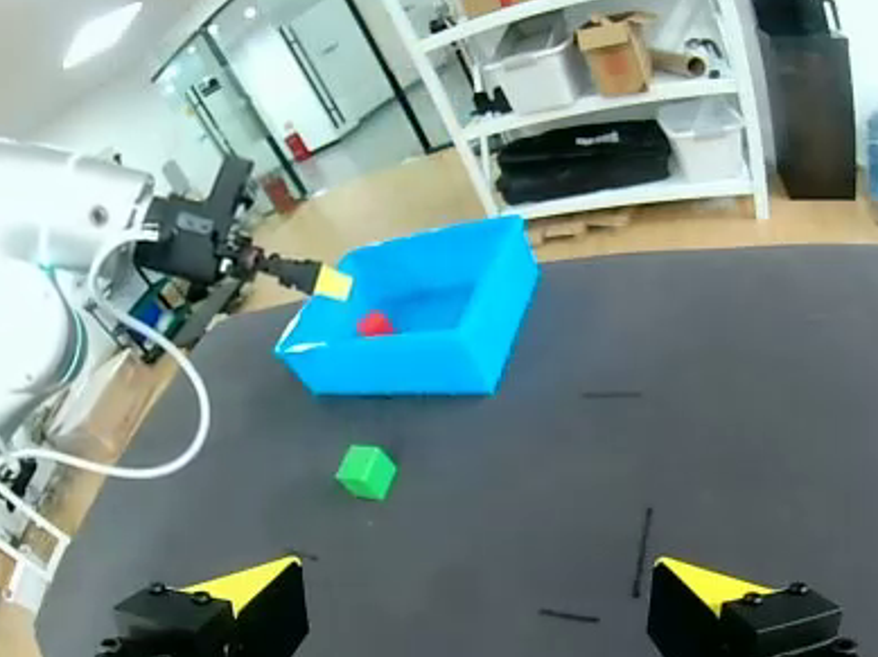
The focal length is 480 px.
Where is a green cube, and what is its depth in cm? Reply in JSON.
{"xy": [366, 472], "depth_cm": 34.8}
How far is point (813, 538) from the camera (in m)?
0.218
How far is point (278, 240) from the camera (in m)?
3.499
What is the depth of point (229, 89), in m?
3.191
